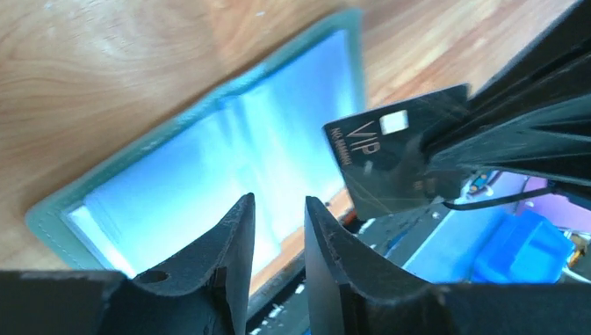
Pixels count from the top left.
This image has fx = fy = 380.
<question>Find the real distance, not the image one, between point (412, 54) and point (260, 266). I need it in centimeters. Answer in a sentence.</question>
<answer>A straight line from point (412, 54) to point (260, 266) would be 16.1 cm long.</answer>
<question>Say whether point (172, 196) sits closer to the lens than point (354, 19) does. Answer yes or no.</question>
<answer>Yes.</answer>
<question>how far is point (477, 307) from point (534, 295) in real life
I need it in centimeters. Answer in a sentence.</question>
<answer>The straight-line distance between point (534, 295) and point (477, 307) is 0.5 cm.</answer>
